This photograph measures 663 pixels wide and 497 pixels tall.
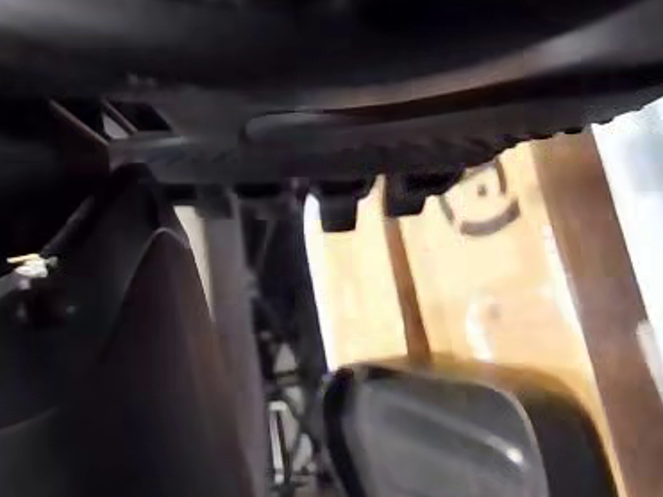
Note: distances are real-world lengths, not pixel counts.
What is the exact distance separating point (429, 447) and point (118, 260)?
345mm

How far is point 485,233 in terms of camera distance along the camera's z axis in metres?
0.345

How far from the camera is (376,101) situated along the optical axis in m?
0.062

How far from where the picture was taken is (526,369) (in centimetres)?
32.7

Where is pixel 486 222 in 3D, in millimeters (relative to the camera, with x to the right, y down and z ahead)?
(90, -15, 343)

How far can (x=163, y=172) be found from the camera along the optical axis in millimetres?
83

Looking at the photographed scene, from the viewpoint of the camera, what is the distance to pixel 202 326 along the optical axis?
86 mm

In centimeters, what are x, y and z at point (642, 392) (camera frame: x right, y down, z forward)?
(15.2, 7.2, 29.7)

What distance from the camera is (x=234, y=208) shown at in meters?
0.104

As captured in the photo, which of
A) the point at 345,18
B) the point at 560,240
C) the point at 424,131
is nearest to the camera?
the point at 345,18

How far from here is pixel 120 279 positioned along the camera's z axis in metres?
0.067

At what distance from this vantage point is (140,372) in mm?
69

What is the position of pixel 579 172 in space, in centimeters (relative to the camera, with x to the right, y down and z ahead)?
(12.3, -3.8, 29.8)

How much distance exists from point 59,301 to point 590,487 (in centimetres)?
31.1

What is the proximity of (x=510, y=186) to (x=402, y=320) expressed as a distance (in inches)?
5.00

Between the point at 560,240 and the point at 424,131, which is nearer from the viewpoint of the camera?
the point at 424,131

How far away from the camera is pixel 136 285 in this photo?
7.1 cm

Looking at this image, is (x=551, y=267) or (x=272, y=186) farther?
(x=551, y=267)

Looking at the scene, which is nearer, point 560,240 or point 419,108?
point 419,108

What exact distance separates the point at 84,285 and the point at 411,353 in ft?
1.159

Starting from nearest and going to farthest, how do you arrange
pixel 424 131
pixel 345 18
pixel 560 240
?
pixel 345 18 < pixel 424 131 < pixel 560 240

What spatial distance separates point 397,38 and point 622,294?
0.930ft

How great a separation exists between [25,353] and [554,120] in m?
0.069
